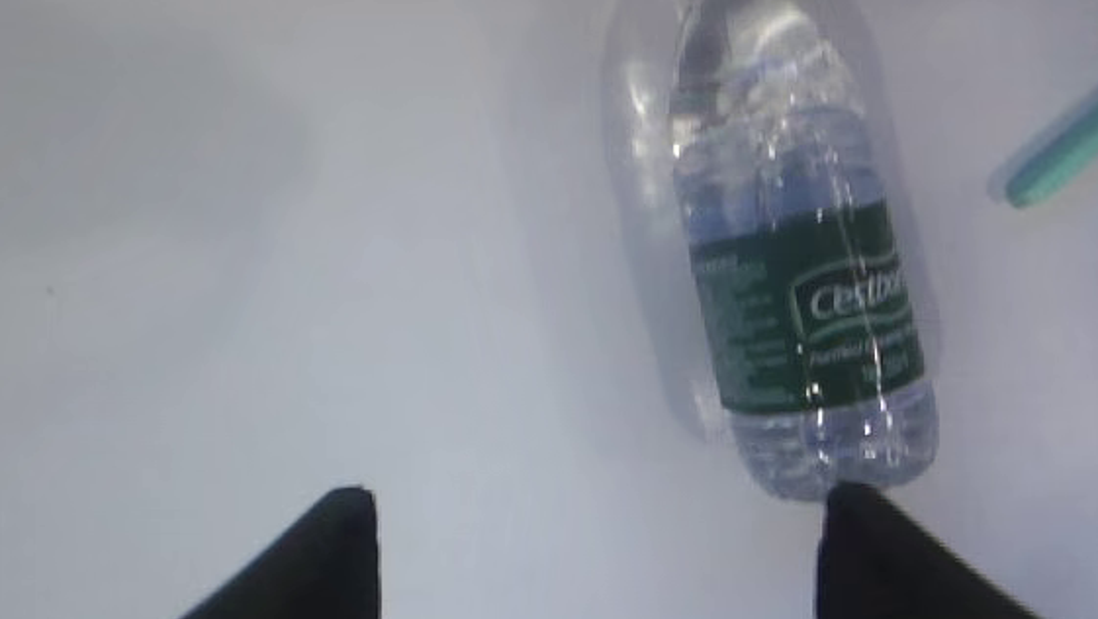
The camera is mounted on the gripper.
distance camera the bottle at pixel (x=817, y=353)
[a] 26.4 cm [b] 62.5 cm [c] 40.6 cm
a
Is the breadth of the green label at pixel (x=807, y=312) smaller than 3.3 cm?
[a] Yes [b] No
b
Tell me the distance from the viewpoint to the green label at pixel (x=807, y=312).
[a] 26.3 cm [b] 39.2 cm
a
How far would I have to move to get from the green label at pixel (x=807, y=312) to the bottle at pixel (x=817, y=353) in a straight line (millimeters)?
12 mm
